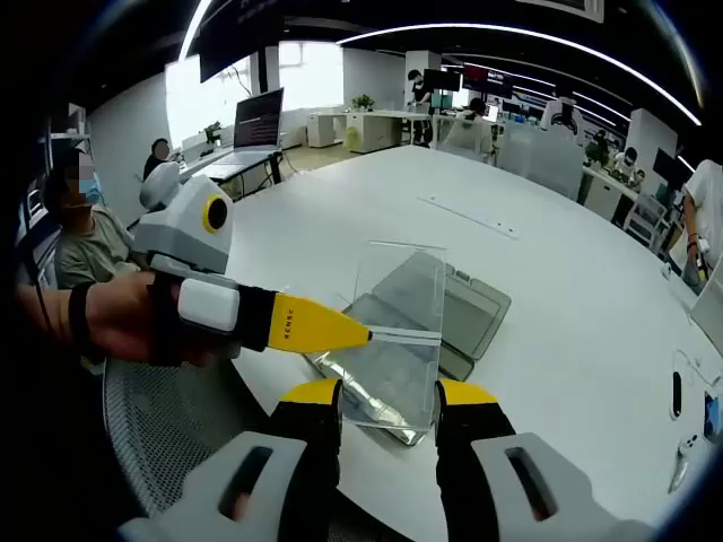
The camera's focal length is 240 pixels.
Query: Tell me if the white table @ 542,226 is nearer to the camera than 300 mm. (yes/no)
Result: No
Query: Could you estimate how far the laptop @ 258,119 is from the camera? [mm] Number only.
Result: 687
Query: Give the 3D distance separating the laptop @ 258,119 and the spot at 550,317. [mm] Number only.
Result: 1086
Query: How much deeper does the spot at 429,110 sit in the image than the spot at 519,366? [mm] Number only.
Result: 3072
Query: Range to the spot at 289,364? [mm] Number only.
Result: 276
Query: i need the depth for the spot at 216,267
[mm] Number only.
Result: 150
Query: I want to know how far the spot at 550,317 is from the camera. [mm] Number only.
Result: 325
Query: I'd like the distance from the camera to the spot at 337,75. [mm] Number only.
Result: 3626
